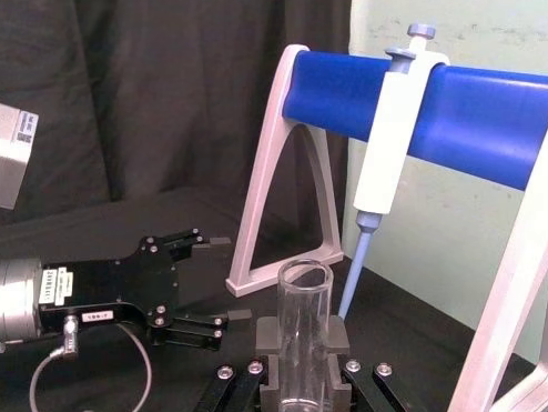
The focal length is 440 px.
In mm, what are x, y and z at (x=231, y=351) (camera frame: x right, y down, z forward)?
(-42, 141, 427)

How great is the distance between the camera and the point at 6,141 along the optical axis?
0.696 ft

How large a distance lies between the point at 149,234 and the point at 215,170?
0.229m

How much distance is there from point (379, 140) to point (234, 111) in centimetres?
52.8

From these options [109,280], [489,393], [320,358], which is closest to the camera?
[320,358]

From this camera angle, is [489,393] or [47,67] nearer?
[489,393]

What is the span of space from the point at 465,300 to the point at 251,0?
0.655 meters

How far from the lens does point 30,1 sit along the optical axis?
56.5cm

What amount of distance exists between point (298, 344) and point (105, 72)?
0.631 meters

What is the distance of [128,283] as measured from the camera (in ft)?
1.065

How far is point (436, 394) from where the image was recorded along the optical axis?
1.271ft

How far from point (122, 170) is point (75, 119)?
0.375ft

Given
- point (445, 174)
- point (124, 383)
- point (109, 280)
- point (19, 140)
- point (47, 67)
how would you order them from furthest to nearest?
point (445, 174) > point (47, 67) > point (124, 383) > point (109, 280) > point (19, 140)

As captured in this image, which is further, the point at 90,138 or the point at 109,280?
the point at 90,138

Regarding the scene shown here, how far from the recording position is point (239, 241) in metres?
0.502

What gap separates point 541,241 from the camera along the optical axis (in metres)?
0.249

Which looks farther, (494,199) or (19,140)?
(494,199)

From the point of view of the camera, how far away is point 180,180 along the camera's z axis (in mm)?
796

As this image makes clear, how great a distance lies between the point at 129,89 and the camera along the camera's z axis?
68.5cm

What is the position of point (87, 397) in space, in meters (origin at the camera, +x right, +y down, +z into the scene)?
(-0.158, 0.161, 0.367)

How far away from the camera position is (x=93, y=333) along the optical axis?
436 mm

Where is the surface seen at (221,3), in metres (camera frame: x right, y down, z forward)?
(-0.088, -0.337, 0.716)

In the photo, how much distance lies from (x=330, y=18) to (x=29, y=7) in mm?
509
